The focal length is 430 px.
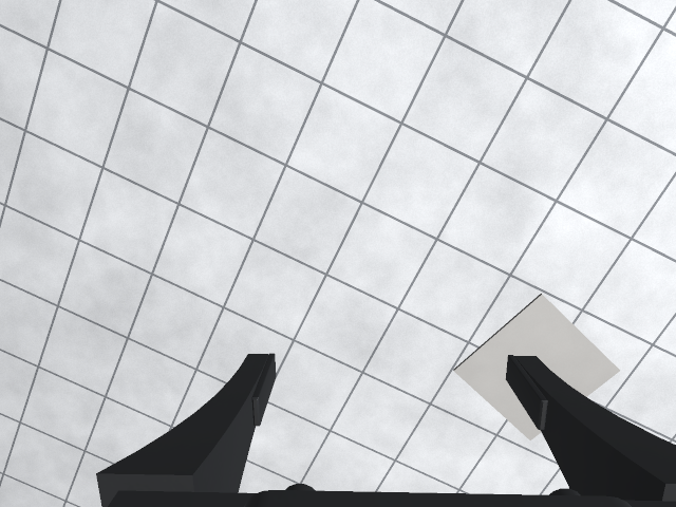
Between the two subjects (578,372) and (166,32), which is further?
(578,372)

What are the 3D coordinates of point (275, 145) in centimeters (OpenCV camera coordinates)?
(-4.2, -7.2, 28.7)

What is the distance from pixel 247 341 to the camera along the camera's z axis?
324 millimetres

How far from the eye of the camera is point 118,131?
29.2 centimetres

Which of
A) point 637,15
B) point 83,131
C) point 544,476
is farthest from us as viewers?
point 544,476

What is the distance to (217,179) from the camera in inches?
11.63

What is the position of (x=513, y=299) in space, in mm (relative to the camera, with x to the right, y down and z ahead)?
(123, 32, 303)

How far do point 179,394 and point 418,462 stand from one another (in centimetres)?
19.5

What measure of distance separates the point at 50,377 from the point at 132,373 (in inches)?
2.68

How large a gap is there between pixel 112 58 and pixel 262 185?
0.124 metres

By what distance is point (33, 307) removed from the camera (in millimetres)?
328

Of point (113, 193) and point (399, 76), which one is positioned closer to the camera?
point (399, 76)

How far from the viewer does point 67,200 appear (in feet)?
1.003

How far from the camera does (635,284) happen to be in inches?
11.61

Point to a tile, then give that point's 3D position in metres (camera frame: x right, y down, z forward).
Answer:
[543,341], at (0.145, 0.062, 0.307)

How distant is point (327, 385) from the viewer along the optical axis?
0.329m

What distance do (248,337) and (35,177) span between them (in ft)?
0.610

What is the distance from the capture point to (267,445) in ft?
1.132
